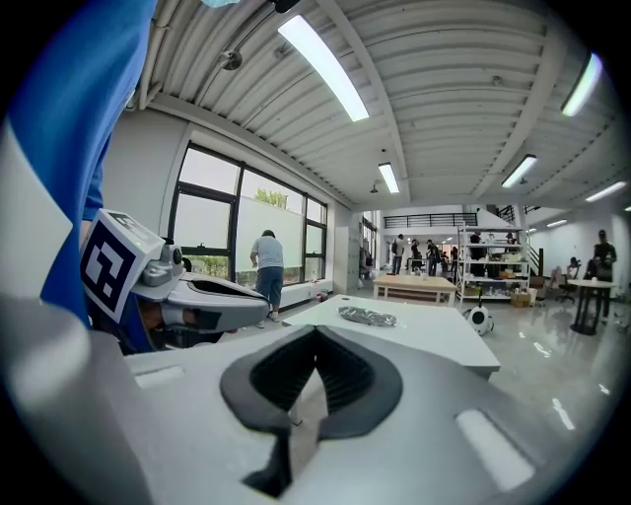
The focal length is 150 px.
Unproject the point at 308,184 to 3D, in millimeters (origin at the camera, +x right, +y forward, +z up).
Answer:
(-188, 3136, 1512)

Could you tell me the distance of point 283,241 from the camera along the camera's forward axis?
3.035 meters

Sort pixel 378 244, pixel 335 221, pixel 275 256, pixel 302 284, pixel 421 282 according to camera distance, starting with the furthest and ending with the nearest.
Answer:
pixel 378 244, pixel 335 221, pixel 302 284, pixel 275 256, pixel 421 282

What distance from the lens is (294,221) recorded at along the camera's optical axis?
3.278 metres

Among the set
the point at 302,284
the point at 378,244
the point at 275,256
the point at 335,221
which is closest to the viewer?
the point at 275,256

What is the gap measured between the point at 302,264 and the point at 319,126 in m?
2.733

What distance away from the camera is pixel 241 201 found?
2.259 m

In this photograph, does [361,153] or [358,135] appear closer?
[358,135]

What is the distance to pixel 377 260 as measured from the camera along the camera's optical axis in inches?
203.91

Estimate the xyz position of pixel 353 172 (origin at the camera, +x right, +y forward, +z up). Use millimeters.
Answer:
(809, 2967, 1766)

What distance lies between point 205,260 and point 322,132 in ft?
8.435

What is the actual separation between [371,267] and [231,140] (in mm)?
5120

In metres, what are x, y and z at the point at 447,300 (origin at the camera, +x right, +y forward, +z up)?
(3.356, 2.987, -1.227)

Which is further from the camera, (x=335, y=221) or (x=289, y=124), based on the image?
(x=335, y=221)

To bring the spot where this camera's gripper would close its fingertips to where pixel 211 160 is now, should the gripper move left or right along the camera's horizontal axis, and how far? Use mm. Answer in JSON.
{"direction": "left", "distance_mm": 1611}

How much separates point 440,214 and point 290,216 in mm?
4771

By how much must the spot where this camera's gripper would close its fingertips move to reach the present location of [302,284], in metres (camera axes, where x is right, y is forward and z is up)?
(-0.315, 3.168, -0.665)

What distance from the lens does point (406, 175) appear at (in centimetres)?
247.7

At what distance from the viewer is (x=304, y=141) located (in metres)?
2.076

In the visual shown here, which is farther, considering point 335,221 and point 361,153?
point 335,221

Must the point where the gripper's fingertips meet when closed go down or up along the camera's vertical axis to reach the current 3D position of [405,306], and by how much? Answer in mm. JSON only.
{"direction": "down", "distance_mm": 282}

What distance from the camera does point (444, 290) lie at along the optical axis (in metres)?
1.326

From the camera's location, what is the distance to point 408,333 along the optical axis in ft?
1.607

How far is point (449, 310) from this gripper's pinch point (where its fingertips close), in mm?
999

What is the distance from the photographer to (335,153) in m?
2.361

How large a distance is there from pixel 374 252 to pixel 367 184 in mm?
2561

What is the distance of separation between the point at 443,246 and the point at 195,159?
6.693m
